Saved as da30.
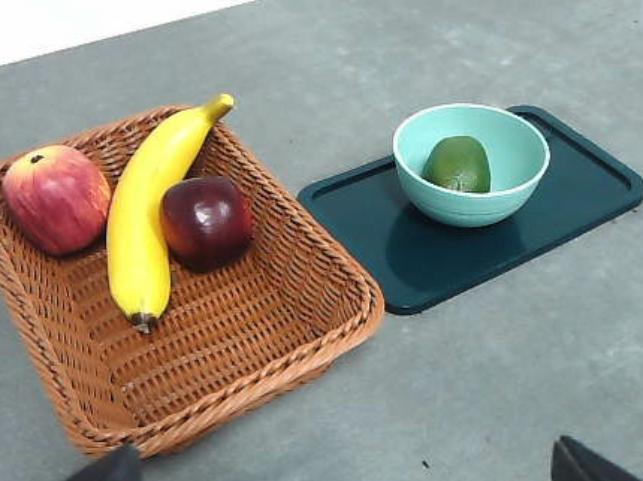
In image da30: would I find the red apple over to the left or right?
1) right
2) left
2
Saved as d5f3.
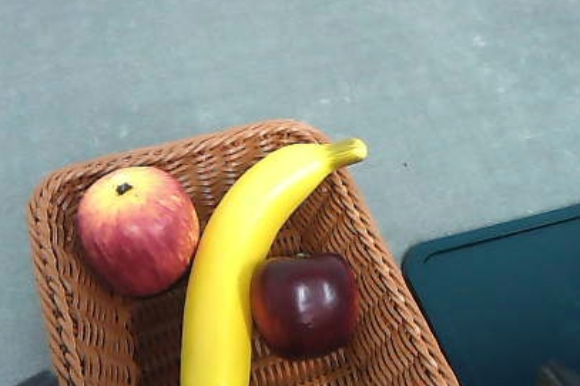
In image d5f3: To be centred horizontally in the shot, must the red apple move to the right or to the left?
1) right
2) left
1
